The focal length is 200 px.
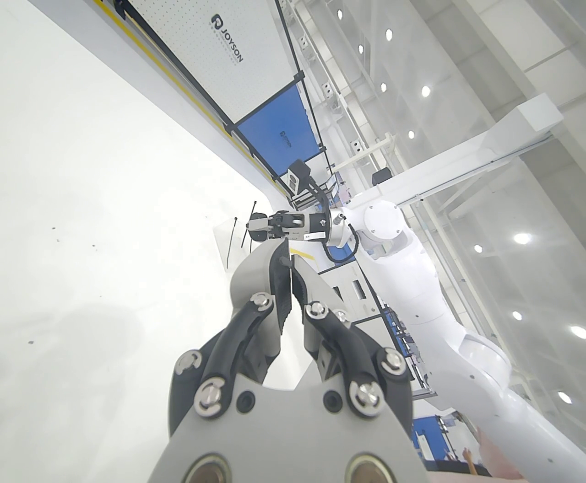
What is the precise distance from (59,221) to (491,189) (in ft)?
13.428

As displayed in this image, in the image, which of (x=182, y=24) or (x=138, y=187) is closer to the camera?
(x=138, y=187)

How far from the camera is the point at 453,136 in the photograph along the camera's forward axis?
2.893 m

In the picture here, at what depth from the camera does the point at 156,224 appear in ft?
0.885

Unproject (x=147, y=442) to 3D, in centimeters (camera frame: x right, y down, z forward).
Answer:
(-12.0, 17.4, 17.8)

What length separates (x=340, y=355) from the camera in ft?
0.230

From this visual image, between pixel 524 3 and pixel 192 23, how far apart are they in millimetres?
2992

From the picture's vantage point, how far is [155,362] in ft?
0.683

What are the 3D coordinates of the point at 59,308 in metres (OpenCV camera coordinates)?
(-0.173, 0.050, 0.157)

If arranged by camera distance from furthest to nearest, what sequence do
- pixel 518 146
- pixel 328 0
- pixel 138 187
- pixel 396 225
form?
pixel 328 0, pixel 518 146, pixel 396 225, pixel 138 187

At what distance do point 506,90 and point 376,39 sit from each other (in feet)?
7.346

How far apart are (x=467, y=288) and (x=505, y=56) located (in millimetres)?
3412

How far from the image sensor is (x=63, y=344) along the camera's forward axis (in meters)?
0.152

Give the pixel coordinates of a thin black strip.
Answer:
(248, 227)

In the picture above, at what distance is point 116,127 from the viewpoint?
26.7cm

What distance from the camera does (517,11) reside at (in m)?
1.942

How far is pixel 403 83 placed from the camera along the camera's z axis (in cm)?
331.0

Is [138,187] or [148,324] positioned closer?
[148,324]
